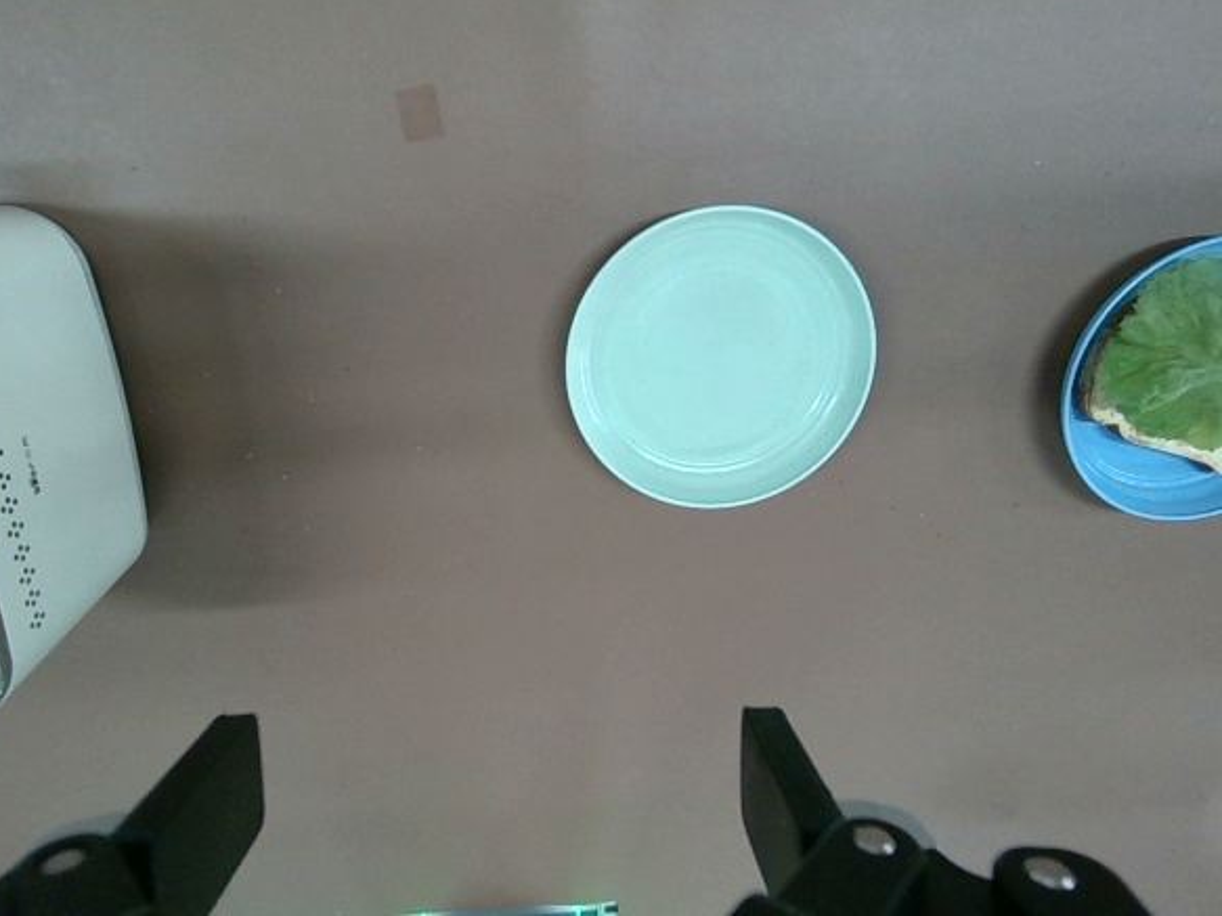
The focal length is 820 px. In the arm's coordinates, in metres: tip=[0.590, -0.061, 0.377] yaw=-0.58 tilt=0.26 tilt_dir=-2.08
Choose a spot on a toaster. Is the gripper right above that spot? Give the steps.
Toaster: pixel (7, 437)
Where the gripper would land: (527, 318)
Offset right in the picture ≈ -0.258 m
Offset up in the picture ≈ -0.022 m
Picture right, in the arm's axes = (cos(yaw), sin(yaw)) = (cos(-0.58), sin(-0.58)) = (0.836, -0.548)
Picture up, in the arm's axes = (-sin(yaw), cos(yaw)) = (0.548, 0.836)
Move = offset right · picture right + offset up · picture up = -0.258 · (0.836, -0.548) + (-0.022) · (0.548, 0.836) = (-0.228, 0.123) m
Goal = tip + move = (0.590, -0.061) + (-0.228, 0.123) = (0.362, 0.062) m
Distance to move = √((-0.228)² + 0.123²) = 0.259 m
Lined up (within 0.02 m)? 0.259 ≥ 0.02, so no
